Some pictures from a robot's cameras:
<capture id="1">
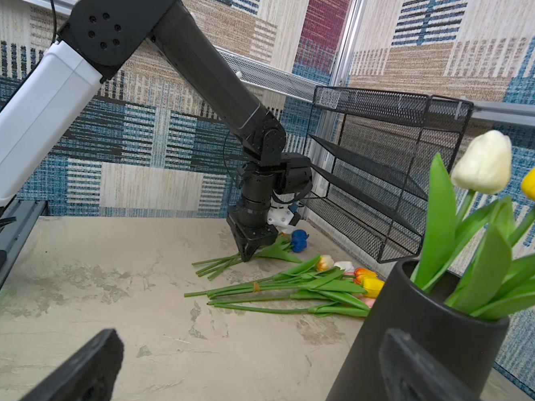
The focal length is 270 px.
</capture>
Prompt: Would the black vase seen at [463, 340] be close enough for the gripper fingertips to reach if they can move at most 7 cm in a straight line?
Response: no

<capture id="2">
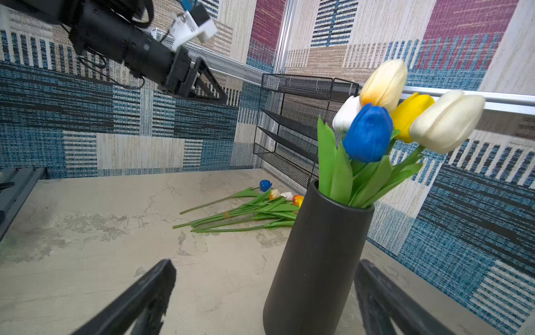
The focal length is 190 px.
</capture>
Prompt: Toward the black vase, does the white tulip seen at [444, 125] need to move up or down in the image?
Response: down

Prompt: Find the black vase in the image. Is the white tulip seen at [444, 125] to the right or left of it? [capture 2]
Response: right

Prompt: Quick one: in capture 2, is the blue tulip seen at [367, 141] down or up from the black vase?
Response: up

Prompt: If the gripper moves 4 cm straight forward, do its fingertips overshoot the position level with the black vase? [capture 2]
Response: no

